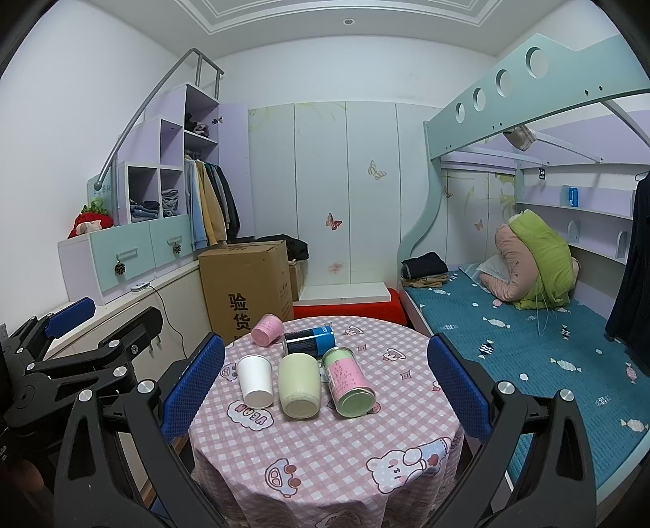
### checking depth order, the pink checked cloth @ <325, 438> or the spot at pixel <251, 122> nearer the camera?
pink checked cloth @ <325, 438>

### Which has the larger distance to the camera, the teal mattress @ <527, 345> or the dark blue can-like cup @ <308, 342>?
teal mattress

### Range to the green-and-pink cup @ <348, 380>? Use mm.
374

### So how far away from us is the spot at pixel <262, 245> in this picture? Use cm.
139.5

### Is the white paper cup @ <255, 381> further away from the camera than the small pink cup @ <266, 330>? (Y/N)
N

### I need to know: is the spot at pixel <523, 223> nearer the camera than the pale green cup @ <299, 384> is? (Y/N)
N

